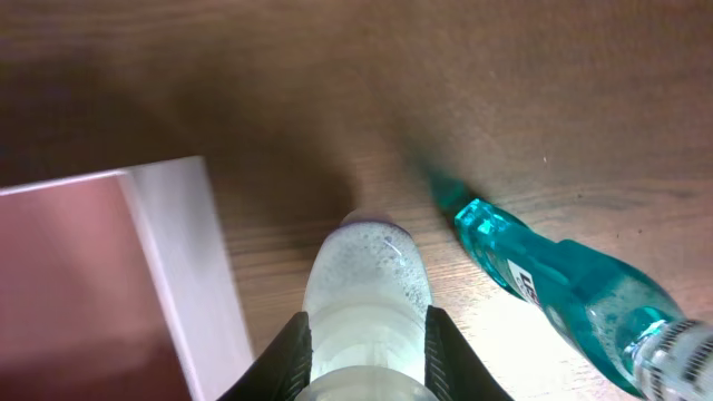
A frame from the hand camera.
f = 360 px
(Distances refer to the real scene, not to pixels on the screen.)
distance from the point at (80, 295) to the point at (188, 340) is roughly 13.8 centimetres
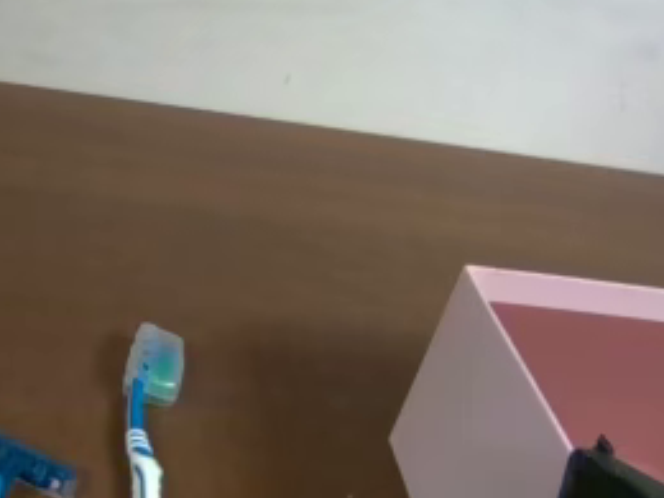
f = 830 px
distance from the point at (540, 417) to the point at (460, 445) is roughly 5.0 centimetres
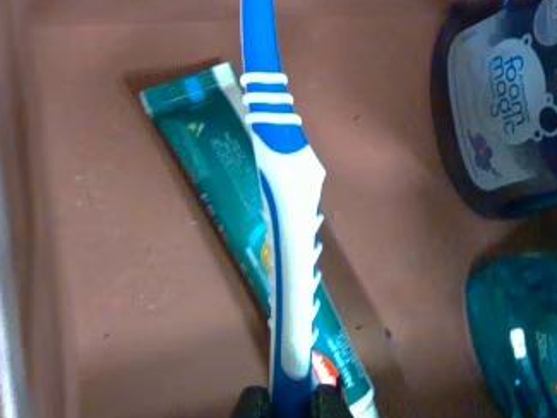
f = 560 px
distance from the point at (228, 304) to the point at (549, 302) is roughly 10.8 centimetres
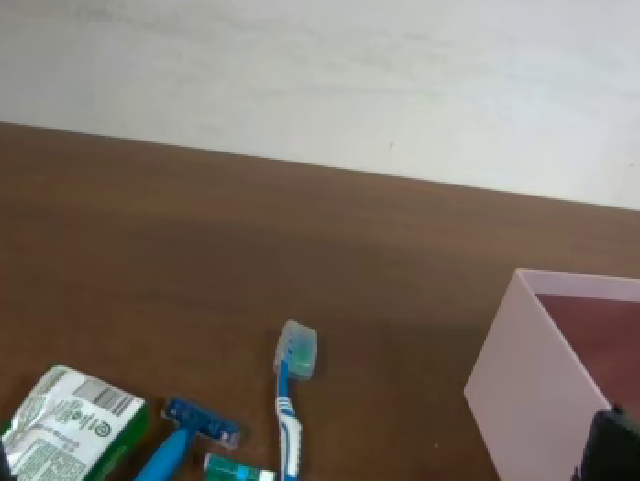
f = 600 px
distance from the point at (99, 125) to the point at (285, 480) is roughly 44.7 centimetres
